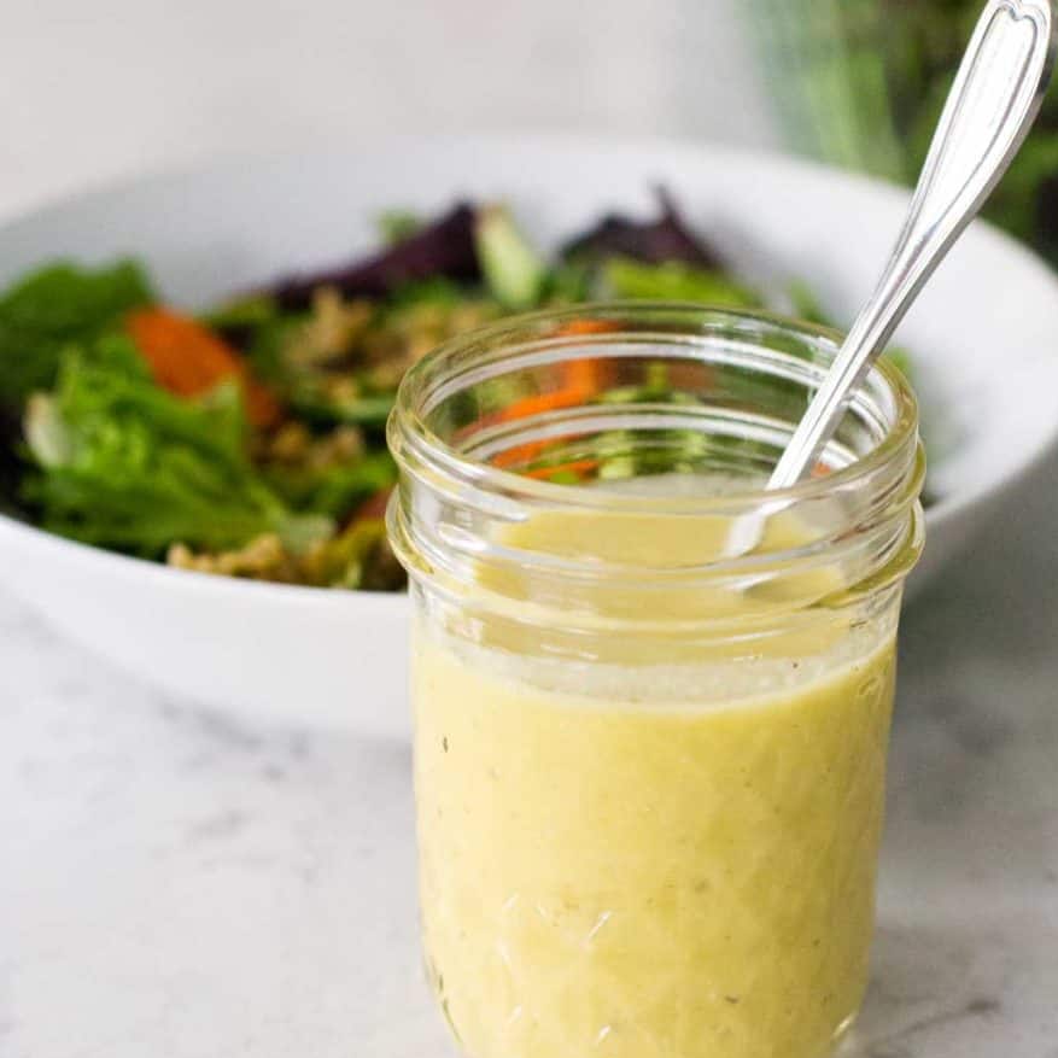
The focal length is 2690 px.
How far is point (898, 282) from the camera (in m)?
0.341
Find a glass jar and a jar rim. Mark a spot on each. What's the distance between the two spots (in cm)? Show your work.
Glass jar: at (649, 701), depth ≈ 33.6 cm
Jar rim: at (635, 326), depth ≈ 37.7 cm
Difference in the image plane ≈ 5.1 cm
Depth difference = 37.7 - 33.6 = 4.1 cm
Distance = √(difference in the image plane² + depth difference²) = √(5.1² + 4.1²) = 6.5 cm
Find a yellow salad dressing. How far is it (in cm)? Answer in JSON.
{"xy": [652, 853], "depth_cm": 34.4}
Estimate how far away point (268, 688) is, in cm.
42.5
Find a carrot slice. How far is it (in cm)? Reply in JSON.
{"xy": [197, 361], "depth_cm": 54.1}
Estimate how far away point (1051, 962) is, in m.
0.401
